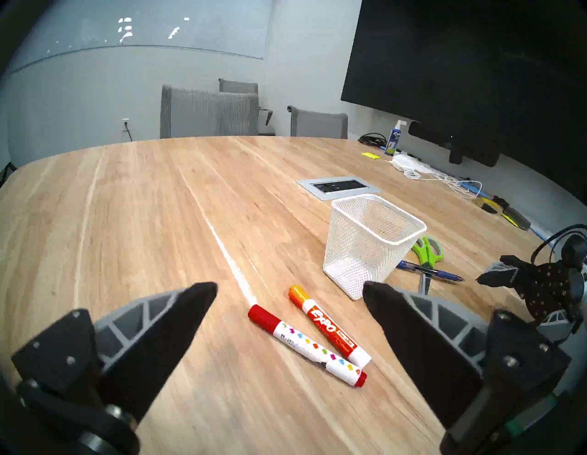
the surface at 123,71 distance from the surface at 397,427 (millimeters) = 2794
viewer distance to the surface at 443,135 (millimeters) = 989
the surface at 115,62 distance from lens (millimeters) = 1605
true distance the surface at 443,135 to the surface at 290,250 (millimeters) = 1082
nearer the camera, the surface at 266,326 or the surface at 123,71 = surface at 266,326
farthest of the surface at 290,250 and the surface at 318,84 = surface at 318,84
